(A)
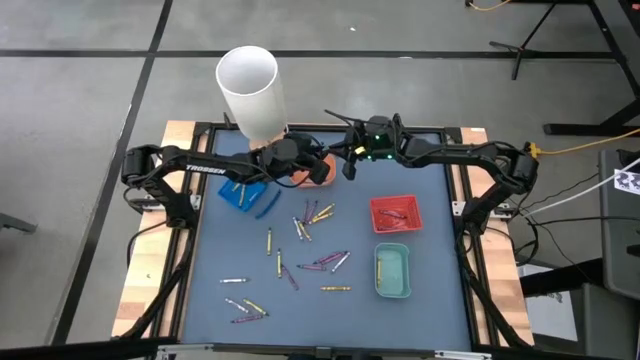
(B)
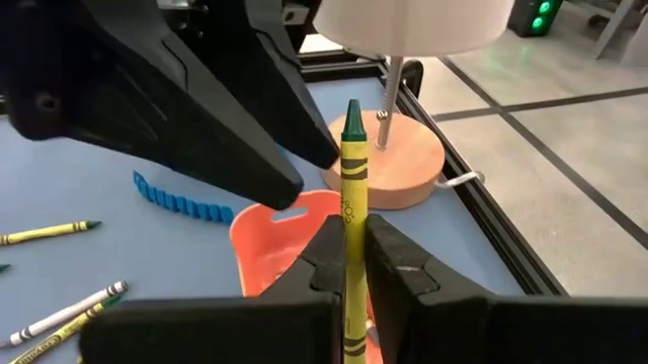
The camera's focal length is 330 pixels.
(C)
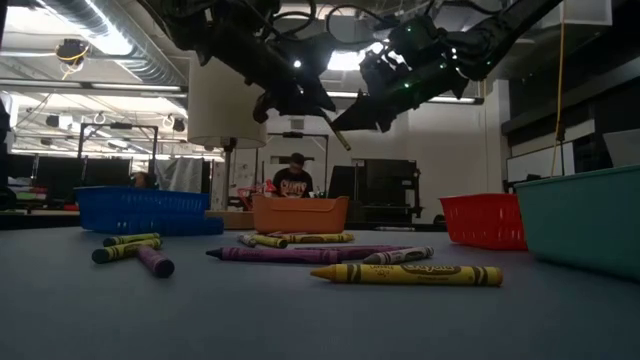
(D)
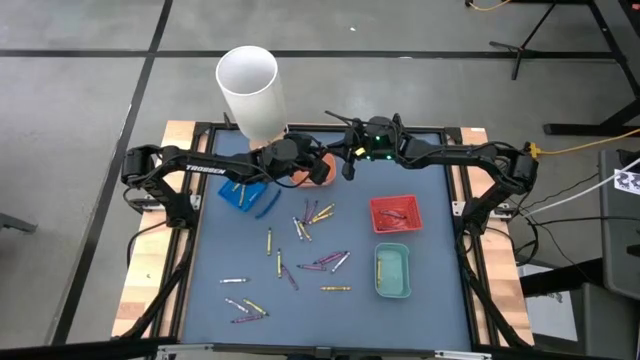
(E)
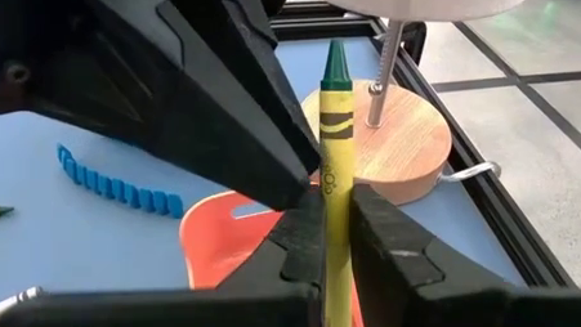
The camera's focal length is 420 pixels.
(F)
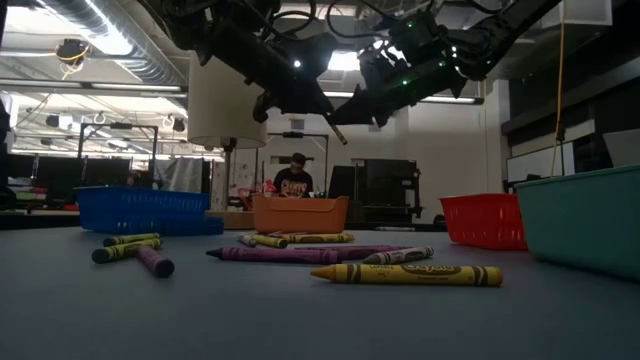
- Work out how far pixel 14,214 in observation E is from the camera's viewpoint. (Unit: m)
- Approximately 0.333 metres.
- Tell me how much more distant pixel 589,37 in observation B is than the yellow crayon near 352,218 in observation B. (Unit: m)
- Just about 2.710 metres.
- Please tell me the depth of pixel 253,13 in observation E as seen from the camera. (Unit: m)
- 0.110 metres from the camera.
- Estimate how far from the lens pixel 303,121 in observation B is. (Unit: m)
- 0.105 metres, roughly.
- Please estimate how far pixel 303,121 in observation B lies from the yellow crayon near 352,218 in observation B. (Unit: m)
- Best guess: 0.035 metres.
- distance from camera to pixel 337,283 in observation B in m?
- Roughly 0.063 metres from the viewpoint.
